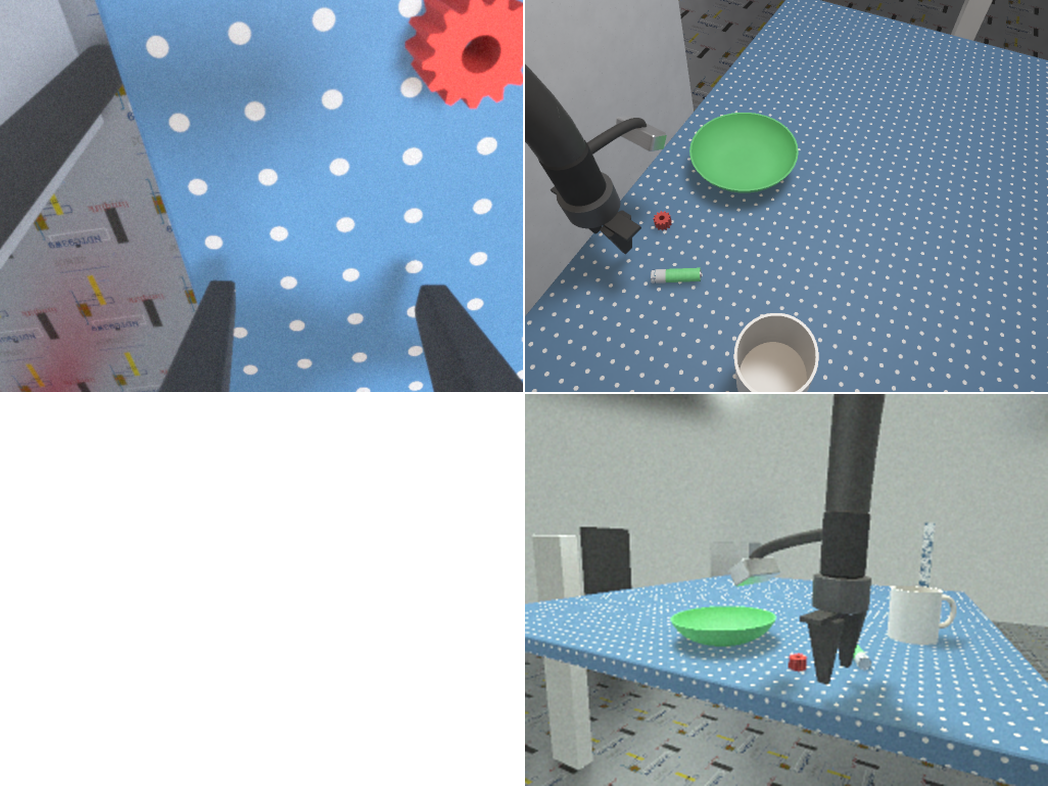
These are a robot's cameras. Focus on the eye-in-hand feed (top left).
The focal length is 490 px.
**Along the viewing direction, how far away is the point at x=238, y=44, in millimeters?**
approx. 119 millimeters

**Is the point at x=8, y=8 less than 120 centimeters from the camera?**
yes

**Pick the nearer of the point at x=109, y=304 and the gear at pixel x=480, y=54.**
the gear at pixel x=480, y=54

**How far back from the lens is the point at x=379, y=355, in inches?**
approx. 7.1 inches

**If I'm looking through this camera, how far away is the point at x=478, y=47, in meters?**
approx. 0.113 meters

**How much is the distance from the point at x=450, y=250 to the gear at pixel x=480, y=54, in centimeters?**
approx. 6.6 centimeters

